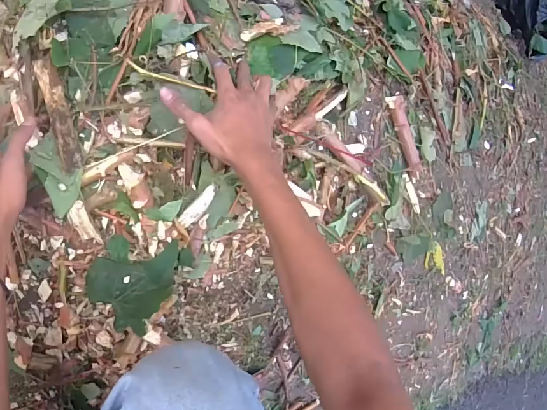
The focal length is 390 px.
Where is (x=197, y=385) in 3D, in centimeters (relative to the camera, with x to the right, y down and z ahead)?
(-5.0, 13.0, 25.9)

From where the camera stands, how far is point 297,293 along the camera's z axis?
1.162ft

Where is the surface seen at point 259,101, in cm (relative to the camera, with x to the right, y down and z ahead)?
(-1.1, -12.2, 45.6)

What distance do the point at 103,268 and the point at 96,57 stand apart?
263 millimetres

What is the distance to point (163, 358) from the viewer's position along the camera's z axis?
27.5cm

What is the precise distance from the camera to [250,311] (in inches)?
23.54

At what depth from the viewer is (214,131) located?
1.368 ft

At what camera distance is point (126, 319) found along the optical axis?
0.448m

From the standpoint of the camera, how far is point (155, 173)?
48.5cm

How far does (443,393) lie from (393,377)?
78.1 cm

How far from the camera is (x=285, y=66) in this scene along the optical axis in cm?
54.9

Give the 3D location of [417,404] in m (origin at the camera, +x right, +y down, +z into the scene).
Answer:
(0.396, 0.462, 0.847)

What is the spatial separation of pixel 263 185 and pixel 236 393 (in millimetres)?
204

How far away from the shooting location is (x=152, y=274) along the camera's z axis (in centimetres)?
47.8

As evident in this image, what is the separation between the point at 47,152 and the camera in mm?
395
